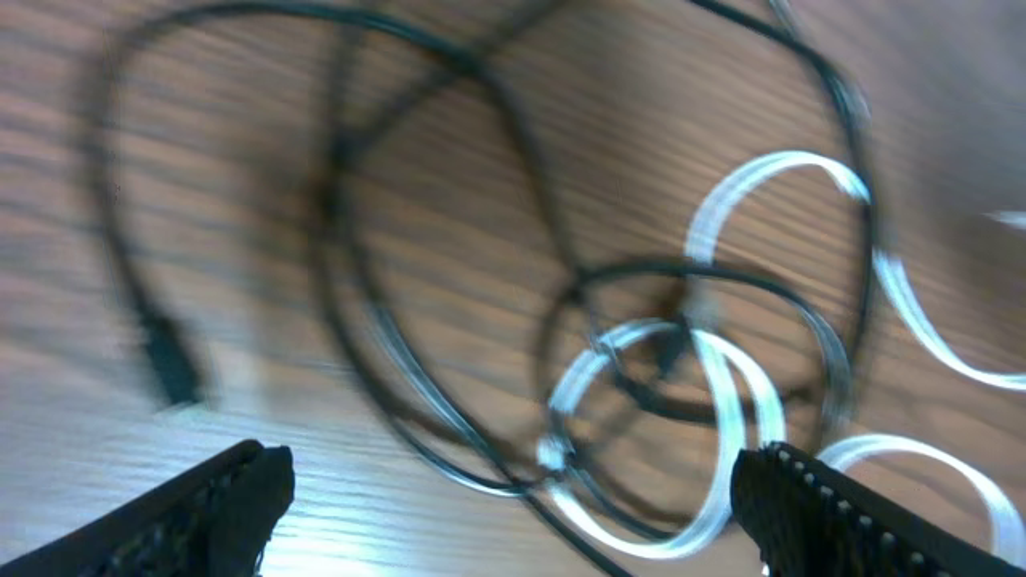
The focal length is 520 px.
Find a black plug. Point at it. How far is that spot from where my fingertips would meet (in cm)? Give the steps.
Where the fingertips would meet: pixel (511, 473), depth: about 9.5 cm
Black plug: pixel (172, 363), depth: about 14.3 cm
Ahead = object depth - fingertip depth = 14.3 - 9.5 = 4.8 cm
Right of the fingertips: about -9.4 cm
Down from the fingertips: about -1.3 cm
Total distance = sqrt(ahead^2 + right^2 + down^2) = sqrt(4.8^2 + (-9.4)^2 + (-1.3)^2) = 10.6 cm
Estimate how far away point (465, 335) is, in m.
0.173
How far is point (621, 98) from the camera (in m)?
0.189
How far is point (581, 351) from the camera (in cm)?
18.7
